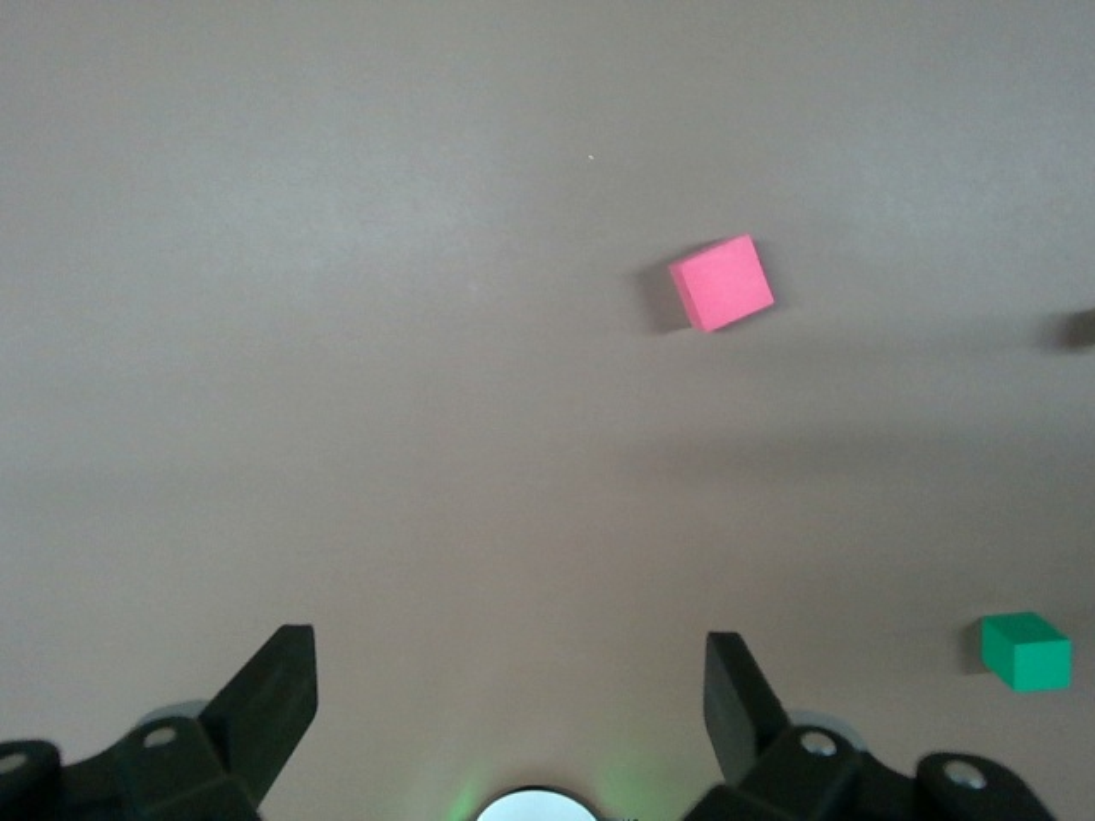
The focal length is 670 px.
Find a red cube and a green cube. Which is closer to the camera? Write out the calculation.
Red cube: at (721, 284), depth ≈ 52.3 cm
Green cube: at (1025, 650), depth ≈ 59.5 cm
Compare the depths: 52.3 < 59.5
Closer: red cube
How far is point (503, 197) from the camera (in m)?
0.572
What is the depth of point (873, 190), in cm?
56.0
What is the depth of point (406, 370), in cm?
60.9
